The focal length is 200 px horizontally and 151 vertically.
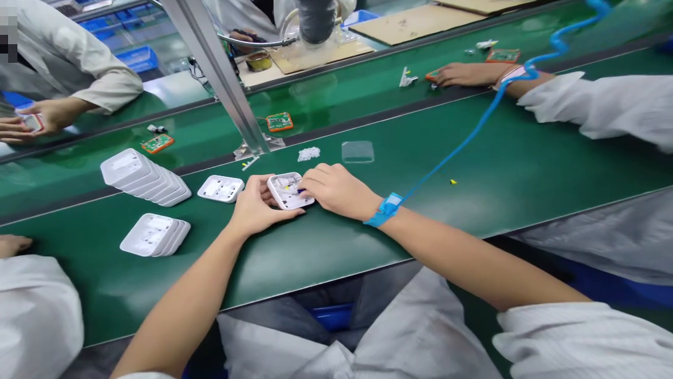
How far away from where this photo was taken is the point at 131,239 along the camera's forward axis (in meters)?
0.244

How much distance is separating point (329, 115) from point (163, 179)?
651mm

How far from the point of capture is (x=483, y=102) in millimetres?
539

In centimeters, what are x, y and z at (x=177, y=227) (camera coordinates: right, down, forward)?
(-26.4, 8.6, 27.3)

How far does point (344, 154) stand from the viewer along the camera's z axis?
42.8 cm

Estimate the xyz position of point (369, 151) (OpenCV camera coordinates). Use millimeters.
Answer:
(64, -103, 437)

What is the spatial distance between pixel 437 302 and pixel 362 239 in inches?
8.54

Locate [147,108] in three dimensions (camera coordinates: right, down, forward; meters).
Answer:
(-0.682, -0.395, 0.580)

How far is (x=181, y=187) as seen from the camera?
31.9cm

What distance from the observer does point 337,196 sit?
0.284 metres

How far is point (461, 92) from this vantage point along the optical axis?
1.949 feet

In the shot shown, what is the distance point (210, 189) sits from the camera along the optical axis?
1.139 feet

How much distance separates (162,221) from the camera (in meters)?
0.267

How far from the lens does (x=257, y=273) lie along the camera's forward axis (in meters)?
0.281
